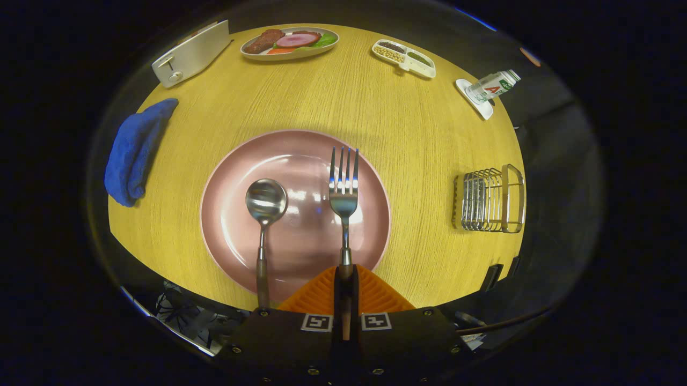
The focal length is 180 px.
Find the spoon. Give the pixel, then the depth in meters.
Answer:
[264, 214], 0.174 meters

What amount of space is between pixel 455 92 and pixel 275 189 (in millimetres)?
499

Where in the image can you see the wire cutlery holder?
(489,199)

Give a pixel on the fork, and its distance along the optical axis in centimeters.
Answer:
[343, 198], 14.4 centimeters

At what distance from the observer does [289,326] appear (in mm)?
54

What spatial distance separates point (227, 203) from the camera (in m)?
0.17

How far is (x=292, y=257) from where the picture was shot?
186 millimetres

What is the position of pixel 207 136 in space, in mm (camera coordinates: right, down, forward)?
(-201, -104, 176)

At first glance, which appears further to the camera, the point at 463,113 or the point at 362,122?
the point at 463,113

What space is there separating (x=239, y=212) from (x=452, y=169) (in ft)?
1.09

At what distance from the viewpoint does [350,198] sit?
144mm

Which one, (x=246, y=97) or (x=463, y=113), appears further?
(x=463, y=113)

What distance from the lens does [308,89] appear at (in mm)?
220

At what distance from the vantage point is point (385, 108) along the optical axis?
248 millimetres

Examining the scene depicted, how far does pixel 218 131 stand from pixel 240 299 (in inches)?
10.54

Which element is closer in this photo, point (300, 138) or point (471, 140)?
point (300, 138)

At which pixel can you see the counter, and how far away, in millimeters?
(418, 139), 255 millimeters

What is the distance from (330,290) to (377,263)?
99 mm

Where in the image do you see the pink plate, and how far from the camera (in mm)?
(226, 214), 169 mm

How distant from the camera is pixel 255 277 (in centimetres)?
16.6

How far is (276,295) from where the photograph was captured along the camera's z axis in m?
0.16

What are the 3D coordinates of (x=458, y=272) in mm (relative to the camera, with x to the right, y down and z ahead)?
(205, 155, 254)
